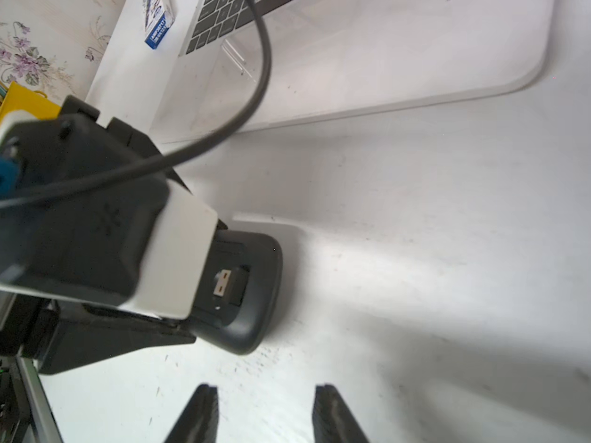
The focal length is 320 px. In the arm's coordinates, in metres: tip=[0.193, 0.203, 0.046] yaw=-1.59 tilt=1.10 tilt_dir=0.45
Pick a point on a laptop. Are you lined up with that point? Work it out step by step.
Laptop: at (402, 23)
Spot straight below the gripper: (334, 398)
Gap right in the picture ≈ 0.056 m
Gap up in the picture ≈ 0.150 m
Picture right, in the arm's axes = (cos(yaw), sin(yaw)) = (cos(-1.59), sin(-1.59)) = (-0.019, -1.000)
Picture up, in the arm's axes = (-sin(yaw), cos(yaw)) = (1.000, -0.019)
Move = gap right · picture right + gap up · picture up = 0.056 · (-0.019, -1.000) + 0.150 · (1.000, -0.019) = (0.149, -0.059) m
Target = tip + move = (0.193, 0.203) + (0.149, -0.059) = (0.342, 0.144) m
Length of the move = √(0.149² + (-0.059)²) = 0.160 m
Lined up (within 0.02 m)? 0.160 ≥ 0.02, so no
